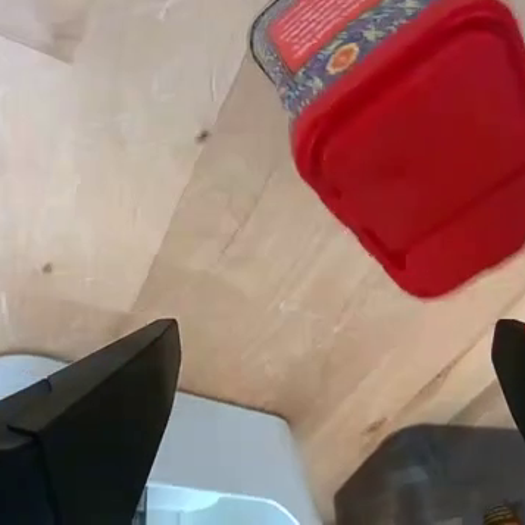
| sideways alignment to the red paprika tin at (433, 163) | right by 2 centimeters |
